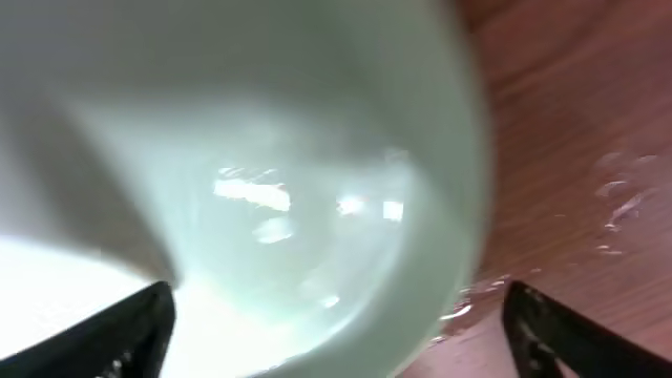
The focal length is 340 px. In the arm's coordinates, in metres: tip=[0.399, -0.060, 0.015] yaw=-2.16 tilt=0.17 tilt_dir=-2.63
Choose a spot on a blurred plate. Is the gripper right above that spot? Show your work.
Blurred plate: pixel (295, 179)
Spot straight below the gripper: (323, 262)
Offset right in the image ≈ -0.008 m
Offset up in the image ≈ 0.032 m
Image right, in the arm's axes = (cos(yaw), sin(yaw)) = (cos(-2.16), sin(-2.16)) = (-0.556, -0.831)
Image up, in the arm's axes = (-sin(yaw), cos(yaw)) = (0.831, -0.556)
Move = offset right * image right + offset up * image up = -0.008 * (-0.556, -0.831) + 0.032 * (0.831, -0.556) = (0.031, -0.011) m
New position = tip + move = (0.399, -0.060) + (0.031, -0.011) = (0.430, -0.071) m
Distance to move = sqrt(0.031^2 + (-0.011)^2) = 0.033 m
Lined up (within 0.02 m)? 0.033 >= 0.02, so no
